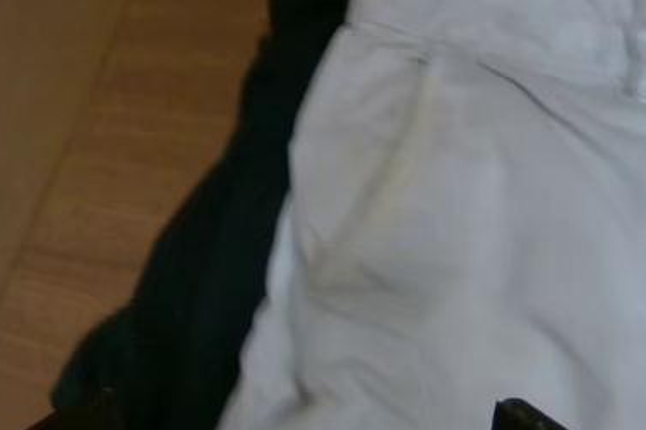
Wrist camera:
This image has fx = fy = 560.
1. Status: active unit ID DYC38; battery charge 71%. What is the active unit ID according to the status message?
DYC38
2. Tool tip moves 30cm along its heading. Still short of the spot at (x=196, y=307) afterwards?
no
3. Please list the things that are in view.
White fabric item, dark fabric item, wood-like surface, black gripper tips
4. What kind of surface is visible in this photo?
The surface appears to be brown wood or a wood-like material.
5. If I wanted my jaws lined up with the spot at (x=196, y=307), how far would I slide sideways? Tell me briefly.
For the spot at (x=196, y=307): 5.6cm left.
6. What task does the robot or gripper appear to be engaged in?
Handling garments or cloth
